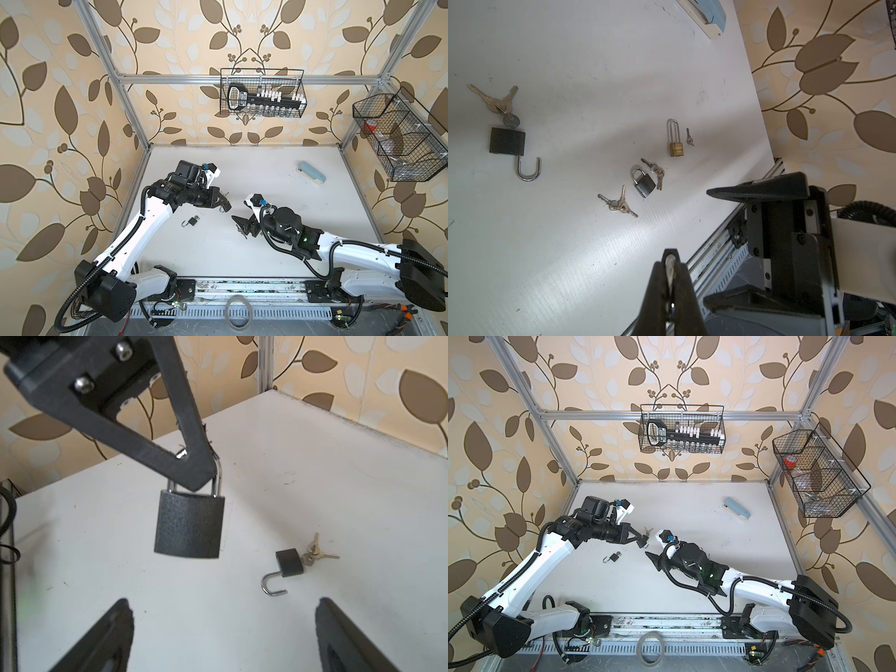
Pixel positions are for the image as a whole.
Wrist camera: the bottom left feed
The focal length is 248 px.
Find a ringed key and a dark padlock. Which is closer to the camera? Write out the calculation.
Ringed key: pixel (316, 554), depth ≈ 34.4 cm
Dark padlock: pixel (189, 527), depth ≈ 11.7 cm
Compare the depths: 11.7 < 34.4
Closer: dark padlock
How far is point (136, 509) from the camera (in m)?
0.437
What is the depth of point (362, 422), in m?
0.614
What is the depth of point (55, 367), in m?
0.095
